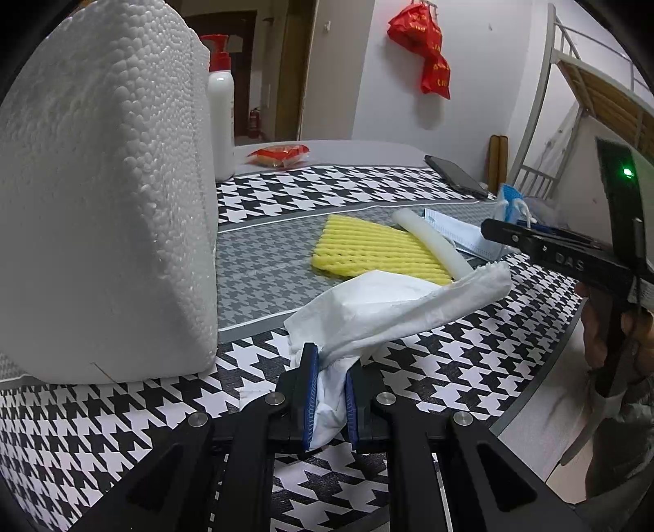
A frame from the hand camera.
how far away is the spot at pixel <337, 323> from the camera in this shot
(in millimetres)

About 112 millimetres.

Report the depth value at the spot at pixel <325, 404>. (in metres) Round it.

It's 0.10 metres away.

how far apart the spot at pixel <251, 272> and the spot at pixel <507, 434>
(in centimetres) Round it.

They're about 21 centimetres apart.

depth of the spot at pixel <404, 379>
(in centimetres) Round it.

Maybe 13 centimetres.

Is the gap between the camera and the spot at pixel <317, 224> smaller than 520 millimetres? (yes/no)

Yes

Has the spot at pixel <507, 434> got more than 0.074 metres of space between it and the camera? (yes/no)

Yes

